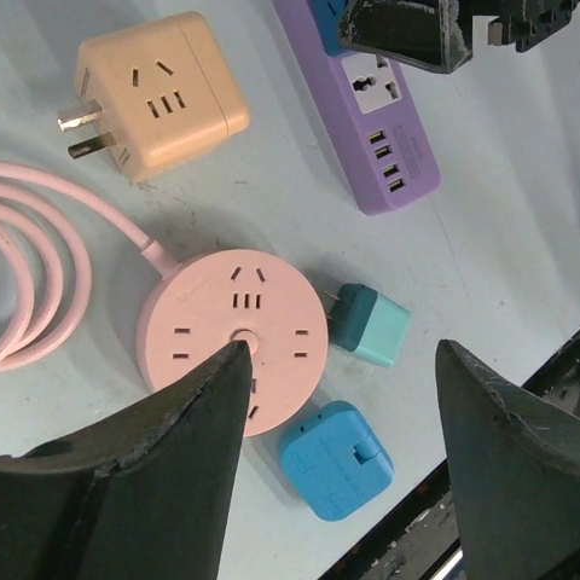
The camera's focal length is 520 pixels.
Q: Counting items across the picture from one side, which side, right or left, should you count from for the blue cube socket seen at <334, 458> to be counted before the beige cube socket seen at <163, 105>?
A: right
Q: Which image direction, left or right, takes a centred tool toward the beige cube socket seen at <163, 105>?
A: left
Q: Sweeping a ruler's edge top-to-bottom across the picture, which object does it meet first, the blue cube socket seen at <334, 458> or the beige cube socket seen at <163, 105>?
A: the beige cube socket
